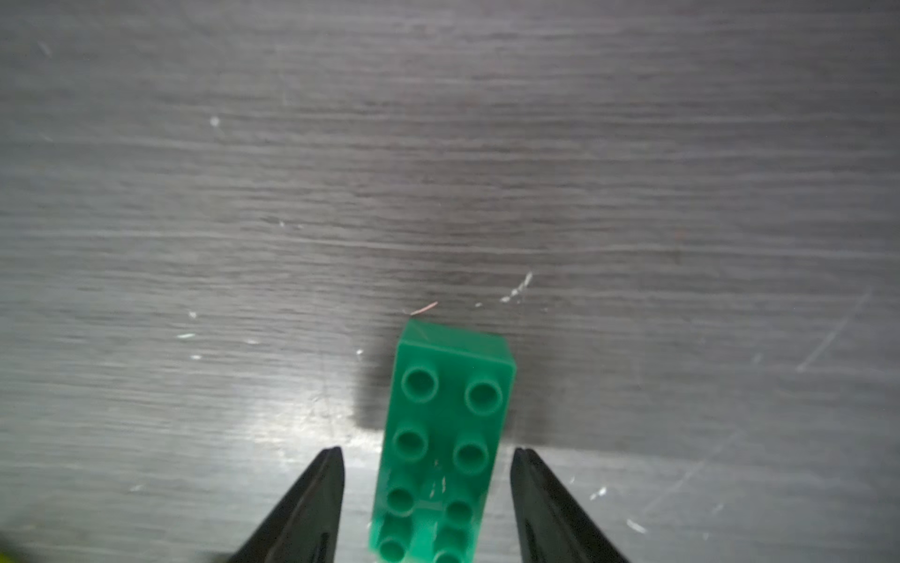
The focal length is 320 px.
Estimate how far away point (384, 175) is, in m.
0.096
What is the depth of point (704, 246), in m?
0.092
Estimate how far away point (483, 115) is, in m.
0.091
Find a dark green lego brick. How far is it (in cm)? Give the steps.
Position in the image: (454, 366)
Edge pixels: (385, 438), (494, 459)
Size in pixels = sqrt((494 - 385)^2 + (459 - 438)^2) = 111 px
Real size: about 3.0 cm
Depth = focal length * real size / size in pixels = 320 * 3.0 / 111 = 8.6 cm
